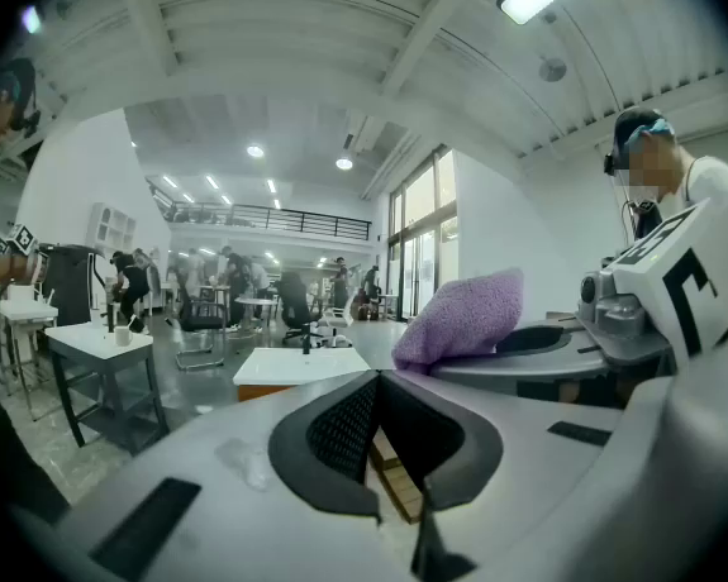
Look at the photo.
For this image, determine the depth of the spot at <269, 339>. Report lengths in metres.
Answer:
approximately 2.71 m
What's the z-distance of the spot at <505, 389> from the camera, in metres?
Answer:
approximately 0.08 m
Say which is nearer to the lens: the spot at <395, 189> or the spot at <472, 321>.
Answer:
the spot at <472, 321>
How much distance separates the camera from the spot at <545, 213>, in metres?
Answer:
approximately 1.51 m
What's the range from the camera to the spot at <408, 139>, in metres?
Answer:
approximately 3.61 m
